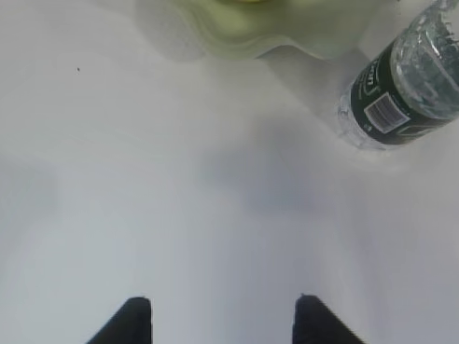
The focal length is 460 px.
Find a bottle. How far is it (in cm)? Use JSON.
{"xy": [448, 65], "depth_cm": 22.7}
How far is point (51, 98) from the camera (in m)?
0.319
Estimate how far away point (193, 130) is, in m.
0.328
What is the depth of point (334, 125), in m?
0.342
